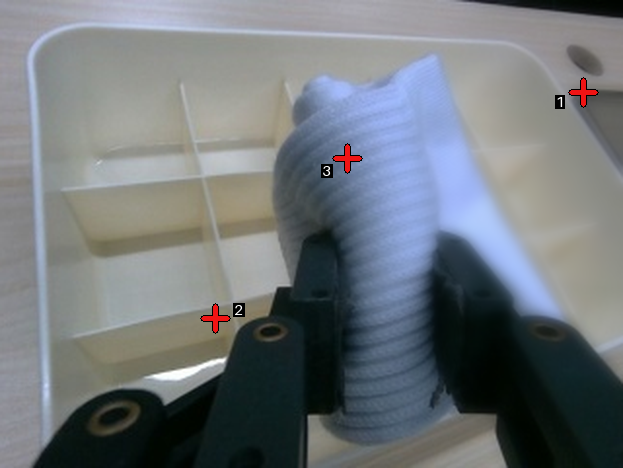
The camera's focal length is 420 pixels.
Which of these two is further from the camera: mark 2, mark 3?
Mark 2

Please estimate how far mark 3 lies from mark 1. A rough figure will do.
17 inches

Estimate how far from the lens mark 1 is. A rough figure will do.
16 inches

